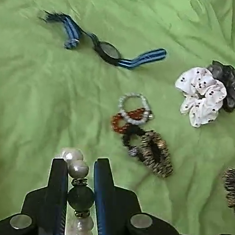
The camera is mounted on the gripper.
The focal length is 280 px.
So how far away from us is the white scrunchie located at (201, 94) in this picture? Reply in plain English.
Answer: The white scrunchie located at (201, 94) sits about 39.6 cm away.
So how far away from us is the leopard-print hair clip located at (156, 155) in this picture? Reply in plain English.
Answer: The leopard-print hair clip located at (156, 155) sits about 34.2 cm away.
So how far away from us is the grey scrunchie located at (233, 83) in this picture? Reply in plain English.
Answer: The grey scrunchie located at (233, 83) sits about 47.6 cm away.
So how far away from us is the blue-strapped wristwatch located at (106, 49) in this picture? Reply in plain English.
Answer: The blue-strapped wristwatch located at (106, 49) sits about 43.1 cm away.
